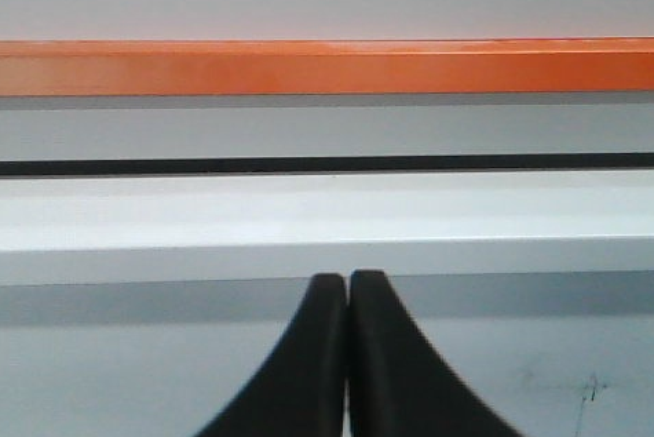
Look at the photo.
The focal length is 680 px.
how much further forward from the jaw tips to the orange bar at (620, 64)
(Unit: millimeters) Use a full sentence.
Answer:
The along-axis distance from the fingertips to the orange bar at (620, 64) works out to 216 millimeters.
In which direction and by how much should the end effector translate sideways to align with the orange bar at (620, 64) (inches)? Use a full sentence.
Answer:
To line the gripper up with the orange bar at (620, 64), it needs to move 5.3 inches to the right.
